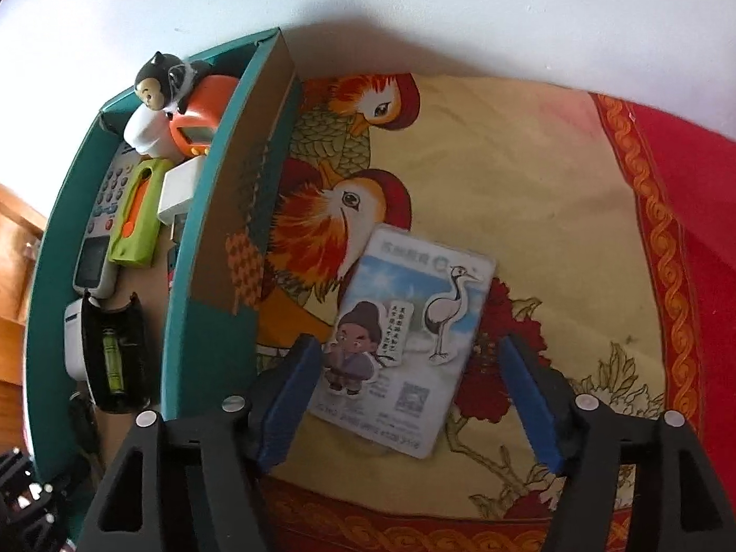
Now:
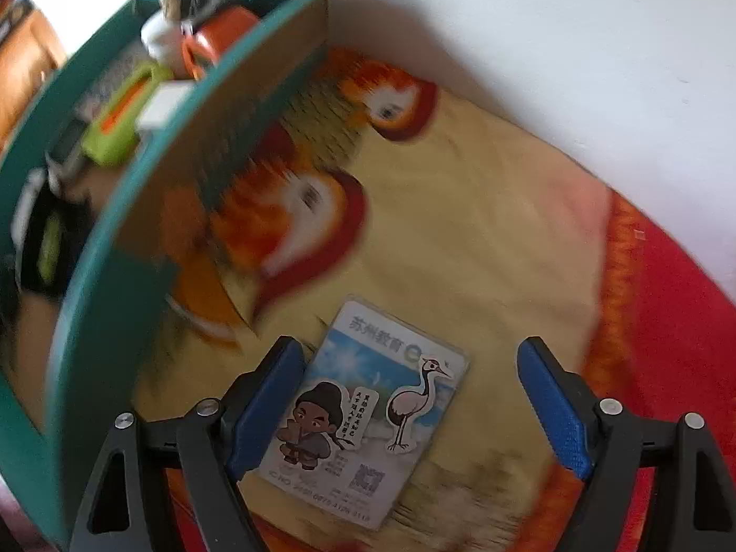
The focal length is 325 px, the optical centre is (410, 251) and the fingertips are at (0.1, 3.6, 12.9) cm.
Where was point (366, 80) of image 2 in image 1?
[349, 94]
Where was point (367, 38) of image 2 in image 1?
[333, 60]
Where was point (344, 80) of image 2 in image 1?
[330, 102]
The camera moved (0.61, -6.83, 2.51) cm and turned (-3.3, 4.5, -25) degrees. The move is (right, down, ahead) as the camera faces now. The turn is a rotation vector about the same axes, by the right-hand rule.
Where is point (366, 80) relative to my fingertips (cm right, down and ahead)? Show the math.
Match in image 1: (349, 94)
Lens distortion: too large to triangulate
Estimated depth ~ 16.0 cm
Right of the camera ~ -2.4 cm
Down from the camera ~ -9.4 cm
Offset = (right, down, depth) - fingertips = (-2.4, -9.4, 16.0) - (0.1, 3.6, 12.9) = (-2.5, -13.0, 3.1) cm
Between the fingers? no
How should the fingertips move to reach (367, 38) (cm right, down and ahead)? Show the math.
Match in image 1: (333, 60)
Lens distortion: too large to triangulate
Estimated depth ~ 13.8 cm
Right of the camera ~ -2.2 cm
Down from the camera ~ -10.8 cm
Offset = (right, down, depth) - fingertips = (-2.2, -10.8, 13.8) - (0.1, 3.6, 12.9) = (-2.3, -14.4, 0.9) cm
Between the fingers? no
